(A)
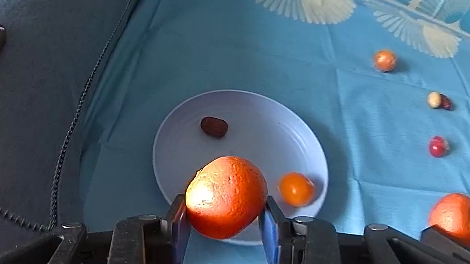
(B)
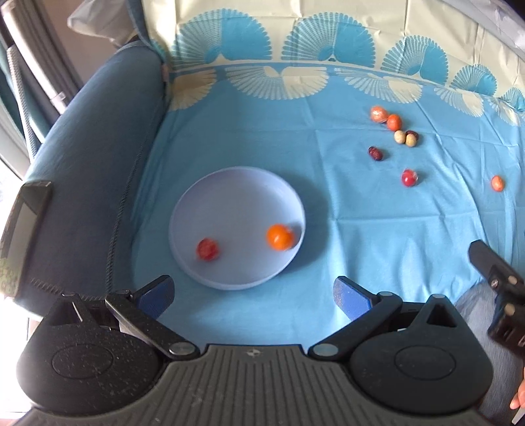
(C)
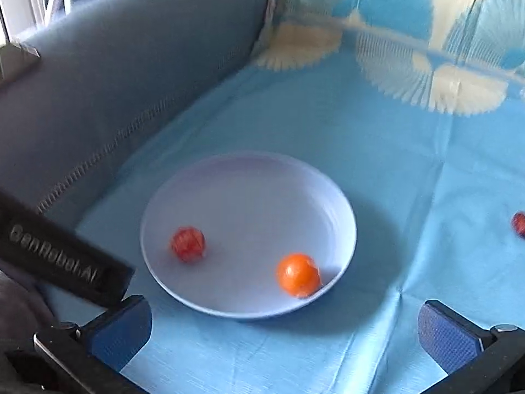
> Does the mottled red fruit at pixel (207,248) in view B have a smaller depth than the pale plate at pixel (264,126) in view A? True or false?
True
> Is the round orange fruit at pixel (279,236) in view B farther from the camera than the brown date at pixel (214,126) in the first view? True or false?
False
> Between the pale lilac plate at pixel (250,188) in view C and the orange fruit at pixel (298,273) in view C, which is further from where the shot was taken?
The pale lilac plate
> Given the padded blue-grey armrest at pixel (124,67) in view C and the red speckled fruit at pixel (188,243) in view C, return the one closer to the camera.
The red speckled fruit
